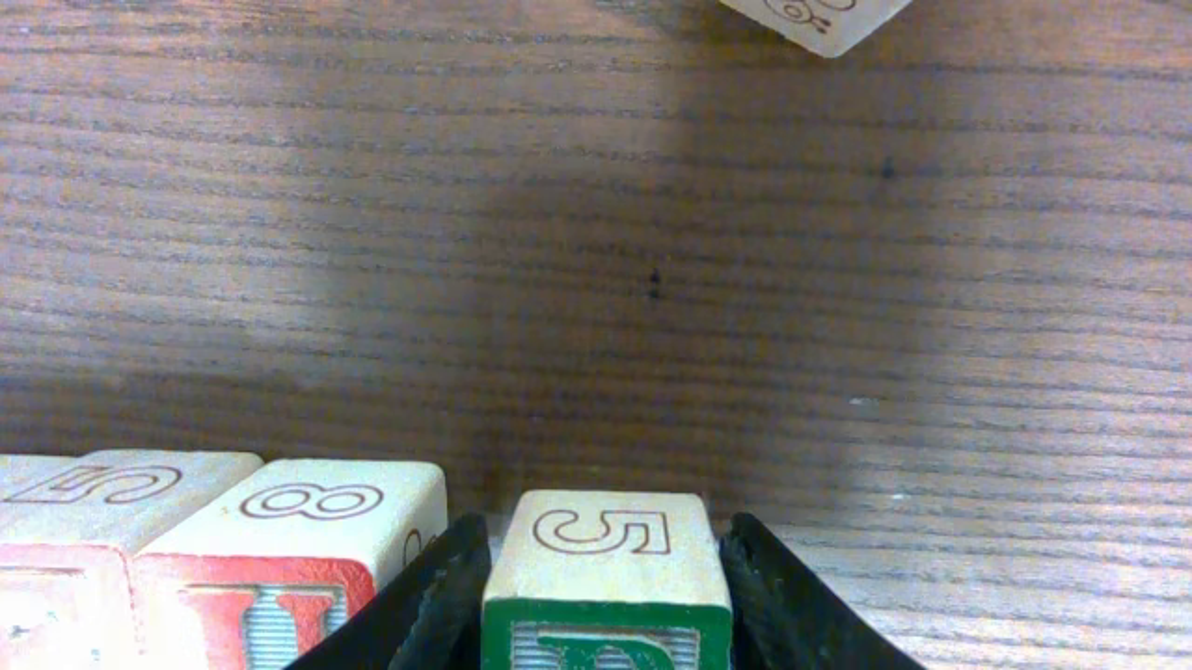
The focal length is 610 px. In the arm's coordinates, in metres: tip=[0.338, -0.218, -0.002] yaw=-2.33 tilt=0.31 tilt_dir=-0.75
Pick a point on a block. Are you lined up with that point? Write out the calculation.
Block: pixel (606, 592)
Going straight down, the gripper lands at: (594, 549)
Offset right in the image ~ 0.002 m
Offset up in the image ~ 0.007 m (as if seen from straight overhead; perspective puts the point's pixel below the landing spot)
Image right, in the arm's axes = (cos(yaw), sin(yaw)) = (cos(-2.33), sin(-2.33)) = (-0.688, -0.725)
Image up, in the arm's axes = (-sin(yaw), cos(yaw)) = (0.725, -0.688)
Move = offset right * image right + offset up * image up = 0.002 * (-0.688, -0.725) + 0.007 * (0.725, -0.688) = (0.004, -0.006) m
New position = tip + move = (0.338, -0.218) + (0.004, -0.006) = (0.342, -0.224) m
Distance to move = sqrt(0.004**2 + (-0.006)**2) = 0.007 m
Lined up (within 0.02 m)? 0.007 < 0.02, so yes
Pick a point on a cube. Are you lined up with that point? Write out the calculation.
Cube: pixel (84, 512)
Going straight down, the gripper lands at: (594, 549)
Offset right in the image ~ -0.068 m
Offset up in the image ~ 0.012 m
Image right, in the arm's axes = (cos(yaw), sin(yaw)) = (cos(-2.33), sin(-2.33)) = (-0.688, -0.725)
Image up, in the arm's axes = (-sin(yaw), cos(yaw)) = (0.725, -0.688)
Move = offset right * image right + offset up * image up = -0.068 * (-0.688, -0.725) + 0.012 * (0.725, -0.688) = (0.055, 0.041) m
New position = tip + move = (0.338, -0.218) + (0.055, 0.041) = (0.393, -0.177) m
Distance to move = sqrt(0.055**2 + 0.041**2) = 0.069 m
Lined up (within 0.02 m)? 0.069 >= 0.02, so no
